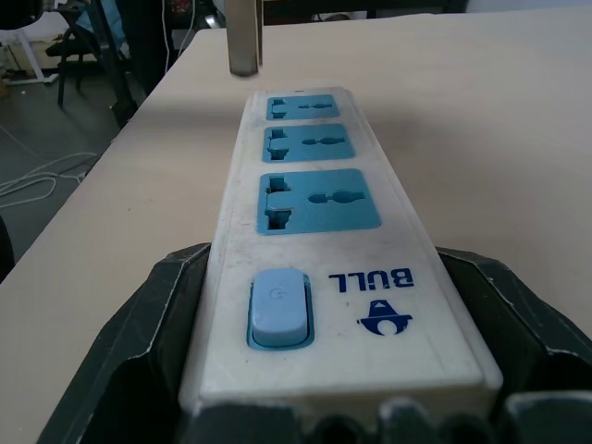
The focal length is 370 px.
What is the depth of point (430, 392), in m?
0.059
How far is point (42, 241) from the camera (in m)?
0.159
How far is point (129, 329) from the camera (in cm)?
6.1
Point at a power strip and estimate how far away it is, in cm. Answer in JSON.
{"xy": [331, 314], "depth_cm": 7.0}
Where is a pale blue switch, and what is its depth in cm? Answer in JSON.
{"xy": [278, 301], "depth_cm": 7.0}
